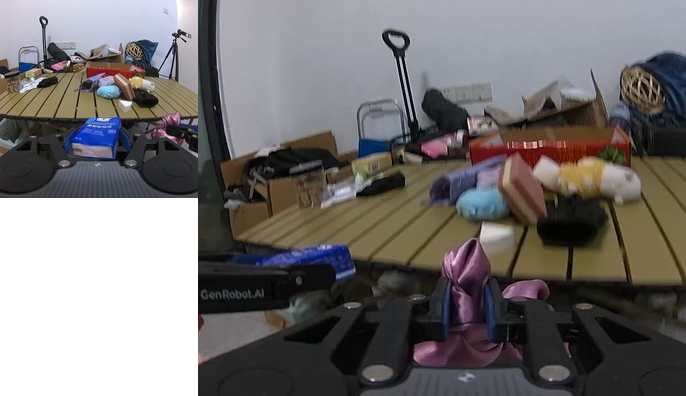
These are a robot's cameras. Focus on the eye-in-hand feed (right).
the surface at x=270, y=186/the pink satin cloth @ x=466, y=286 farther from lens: the surface at x=270, y=186
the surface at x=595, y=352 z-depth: 5.9 cm
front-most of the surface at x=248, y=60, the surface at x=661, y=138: the surface at x=661, y=138
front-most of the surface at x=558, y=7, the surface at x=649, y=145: the surface at x=649, y=145
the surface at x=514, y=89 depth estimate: 128.4 cm
